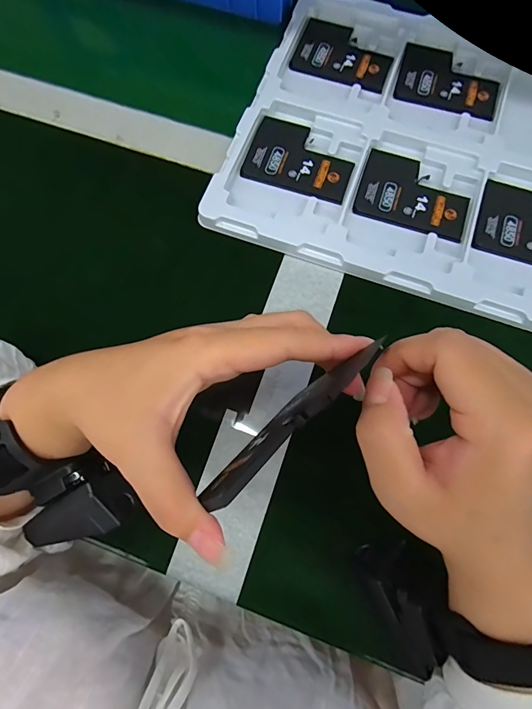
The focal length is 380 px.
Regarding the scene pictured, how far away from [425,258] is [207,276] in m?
0.178

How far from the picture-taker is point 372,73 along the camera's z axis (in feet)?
1.199

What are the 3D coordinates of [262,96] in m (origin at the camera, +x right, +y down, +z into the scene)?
(-0.003, -0.237, 0.349)

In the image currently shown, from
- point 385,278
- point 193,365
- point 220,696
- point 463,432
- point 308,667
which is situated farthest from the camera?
point 385,278

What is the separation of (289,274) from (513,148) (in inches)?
8.99

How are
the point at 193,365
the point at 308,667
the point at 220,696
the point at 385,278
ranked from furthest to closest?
the point at 385,278
the point at 308,667
the point at 220,696
the point at 193,365

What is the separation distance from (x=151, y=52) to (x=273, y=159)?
1.463 ft

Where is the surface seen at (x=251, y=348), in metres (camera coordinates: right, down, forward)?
(-0.006, -0.002, 0.168)

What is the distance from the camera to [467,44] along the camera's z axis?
37.0 centimetres

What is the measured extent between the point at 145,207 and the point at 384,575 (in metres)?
0.334

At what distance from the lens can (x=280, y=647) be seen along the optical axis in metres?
0.250

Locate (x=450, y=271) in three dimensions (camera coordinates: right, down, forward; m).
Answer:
(0.143, -0.065, 0.295)

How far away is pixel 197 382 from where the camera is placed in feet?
0.541

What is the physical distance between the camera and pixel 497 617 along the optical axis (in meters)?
0.169

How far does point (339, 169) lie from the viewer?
0.332 metres

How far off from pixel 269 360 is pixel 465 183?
0.273m

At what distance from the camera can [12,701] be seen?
16.2 centimetres

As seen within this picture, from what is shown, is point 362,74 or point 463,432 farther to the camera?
point 362,74

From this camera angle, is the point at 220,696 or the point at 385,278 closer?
the point at 220,696

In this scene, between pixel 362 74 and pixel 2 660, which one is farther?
pixel 362 74

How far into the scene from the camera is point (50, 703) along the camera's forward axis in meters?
0.161

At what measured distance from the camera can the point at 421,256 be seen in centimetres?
30.3

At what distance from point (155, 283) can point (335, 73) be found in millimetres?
271
